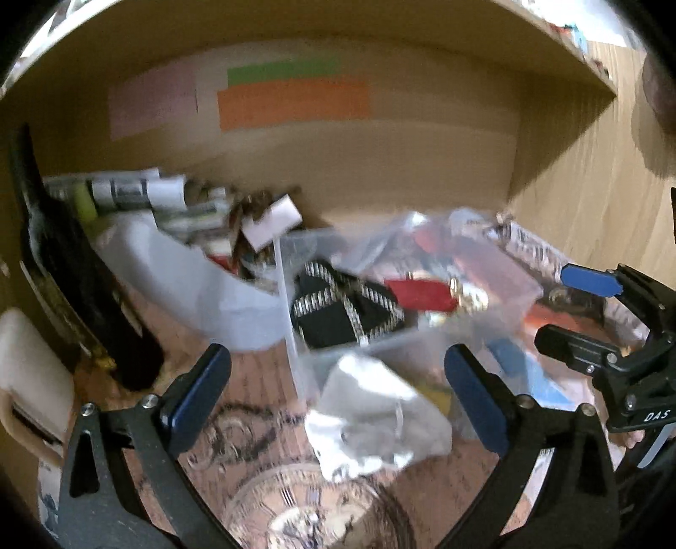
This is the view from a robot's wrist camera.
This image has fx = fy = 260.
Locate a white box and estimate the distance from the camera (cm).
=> <273, 222>, 30.6 centimeters
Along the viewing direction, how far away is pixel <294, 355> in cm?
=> 15.4 centimeters.
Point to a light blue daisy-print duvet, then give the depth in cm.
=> Not found.
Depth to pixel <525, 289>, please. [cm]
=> 23.1 centimeters.
